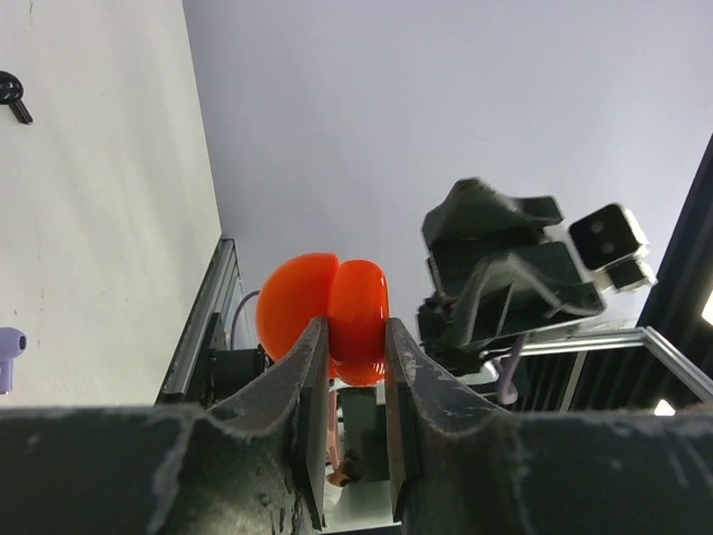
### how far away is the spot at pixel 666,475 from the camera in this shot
About 3.1 cm from the camera.

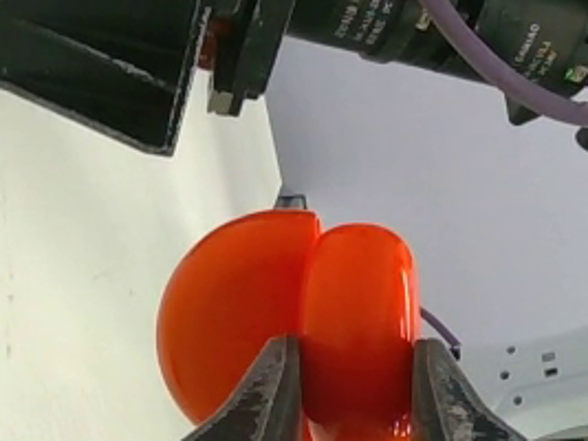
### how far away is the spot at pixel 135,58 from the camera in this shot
About 24.8 cm from the camera.

